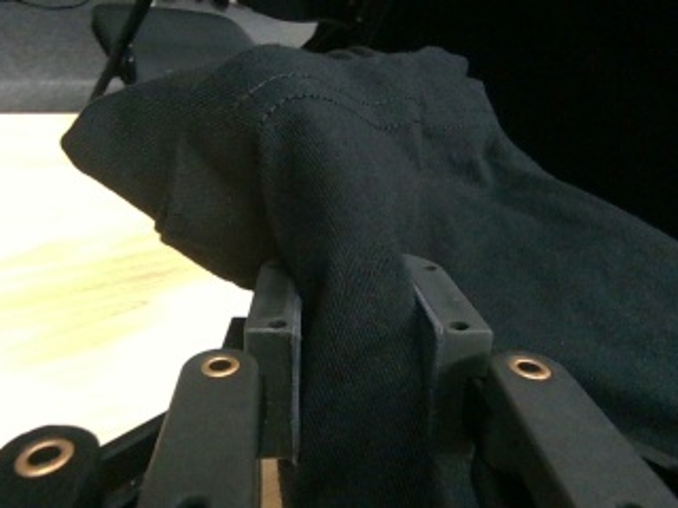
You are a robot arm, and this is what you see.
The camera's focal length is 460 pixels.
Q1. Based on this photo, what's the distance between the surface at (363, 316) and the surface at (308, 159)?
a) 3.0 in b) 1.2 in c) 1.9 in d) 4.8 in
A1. b

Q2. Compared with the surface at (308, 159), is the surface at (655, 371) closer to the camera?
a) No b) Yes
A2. a

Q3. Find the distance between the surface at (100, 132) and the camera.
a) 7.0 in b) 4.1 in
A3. b

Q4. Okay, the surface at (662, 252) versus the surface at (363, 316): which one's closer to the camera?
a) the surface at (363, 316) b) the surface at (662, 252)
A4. a

